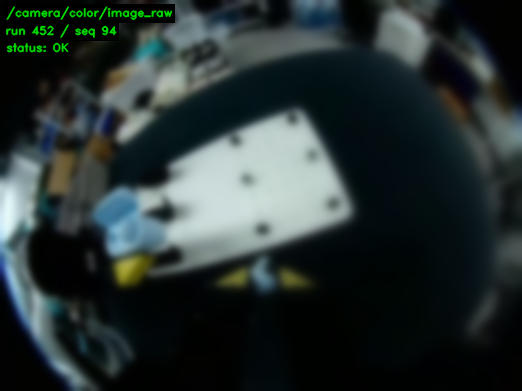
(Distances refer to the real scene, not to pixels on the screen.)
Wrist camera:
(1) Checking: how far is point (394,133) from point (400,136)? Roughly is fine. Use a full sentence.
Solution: The distance from point (394,133) to point (400,136) is 1 cm.
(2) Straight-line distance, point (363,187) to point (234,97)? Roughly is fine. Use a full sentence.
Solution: The estimated distance from point (234,97) to point (363,187) is 25 cm.
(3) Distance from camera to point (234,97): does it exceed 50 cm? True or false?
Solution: false
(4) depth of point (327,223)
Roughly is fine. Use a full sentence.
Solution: Relative to the camera, point (327,223) sits at a depth of 18 cm.
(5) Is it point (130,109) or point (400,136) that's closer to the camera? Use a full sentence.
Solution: For point (130,109) versus point (400,136), closer to the camera is point (400,136).
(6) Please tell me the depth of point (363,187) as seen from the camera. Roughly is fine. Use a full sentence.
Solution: The range from the camera to point (363,187) is 18 cm.
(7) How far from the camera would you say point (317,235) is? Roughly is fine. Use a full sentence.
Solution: Point (317,235) has a depth from the camera of 18 cm.
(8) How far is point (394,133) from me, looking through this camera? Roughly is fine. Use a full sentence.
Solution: The depth of point (394,133) is 18 cm.
